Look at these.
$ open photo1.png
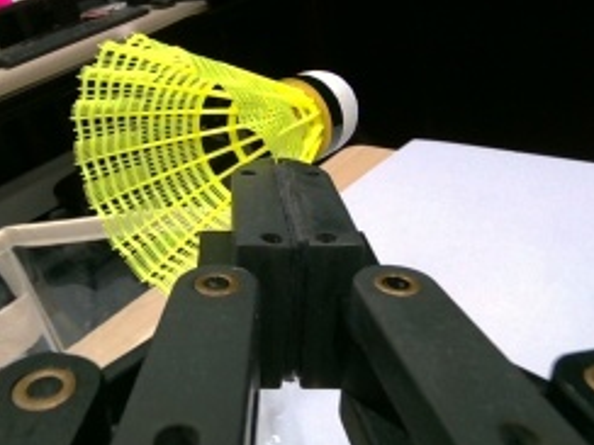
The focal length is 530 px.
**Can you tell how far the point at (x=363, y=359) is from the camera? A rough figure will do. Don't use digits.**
Seventy-eight millimetres

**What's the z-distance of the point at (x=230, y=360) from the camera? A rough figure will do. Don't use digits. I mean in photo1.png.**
Sixty millimetres

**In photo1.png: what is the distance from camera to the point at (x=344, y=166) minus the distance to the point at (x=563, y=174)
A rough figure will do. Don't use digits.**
One hundred twenty-eight millimetres

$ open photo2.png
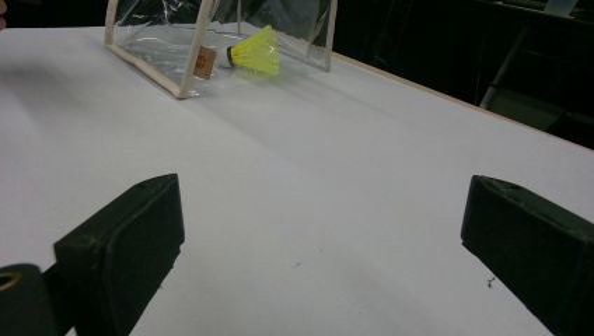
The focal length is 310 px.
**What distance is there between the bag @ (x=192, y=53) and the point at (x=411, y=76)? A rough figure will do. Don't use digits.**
One thousand seven hundred thirteen millimetres

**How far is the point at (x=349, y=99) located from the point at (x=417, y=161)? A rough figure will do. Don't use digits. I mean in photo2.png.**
One hundred forty-one millimetres

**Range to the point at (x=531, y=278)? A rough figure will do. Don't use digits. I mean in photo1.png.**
Four hundred thirty-five millimetres

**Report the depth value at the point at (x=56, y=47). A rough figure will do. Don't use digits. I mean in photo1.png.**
One thousand two hundred ninety millimetres

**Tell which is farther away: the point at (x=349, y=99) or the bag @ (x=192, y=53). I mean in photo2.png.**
The point at (x=349, y=99)

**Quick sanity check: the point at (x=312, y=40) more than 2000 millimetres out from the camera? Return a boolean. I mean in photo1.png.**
False

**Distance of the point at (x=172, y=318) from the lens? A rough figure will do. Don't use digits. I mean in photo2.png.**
One hundred thirty-eight millimetres

